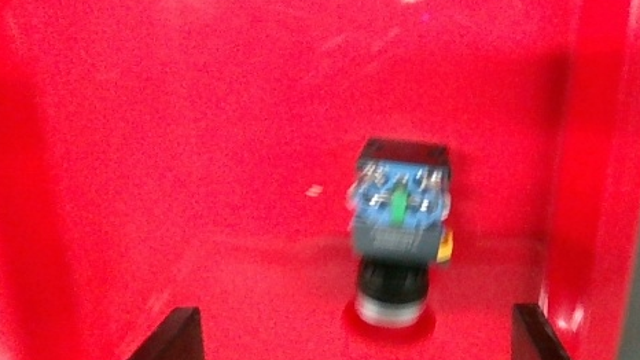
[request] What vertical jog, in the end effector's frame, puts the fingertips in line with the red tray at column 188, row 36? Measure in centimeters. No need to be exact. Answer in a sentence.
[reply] The up/down move of the end effector in its own frame that lines it up with the red tray is 10 cm up.
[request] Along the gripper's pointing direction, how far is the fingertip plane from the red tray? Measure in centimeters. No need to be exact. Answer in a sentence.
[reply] Moving straight along its axis, the tool tip reaches the level of the red tray after 5 cm.
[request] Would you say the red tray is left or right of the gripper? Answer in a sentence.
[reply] Relative to my fingers, the red tray is on my left.
